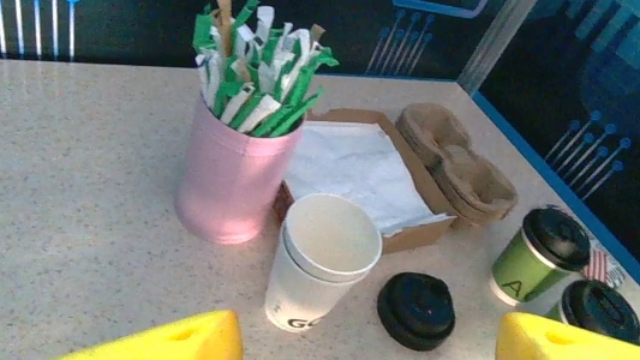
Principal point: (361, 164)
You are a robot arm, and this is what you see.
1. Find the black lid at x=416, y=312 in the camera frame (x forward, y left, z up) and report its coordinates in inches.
[19.6, -2.3, -6.2]
